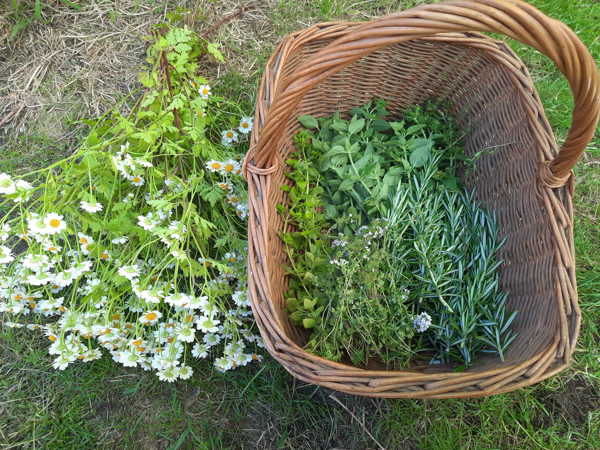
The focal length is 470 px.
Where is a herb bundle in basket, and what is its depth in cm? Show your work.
Location: (390, 240)
Endpoints: (338, 113), (435, 361)
Size in pixels = √((435 − 338)² + (361 − 113)²) = 266 px
Real size ≈ 26.0 cm
Distance from the camera = focal length × real size / size in pixels = 470 × 26.0 / 266 = 45.9 cm
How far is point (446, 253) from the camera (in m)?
0.443
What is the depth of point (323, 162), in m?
0.492
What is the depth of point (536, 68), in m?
0.623
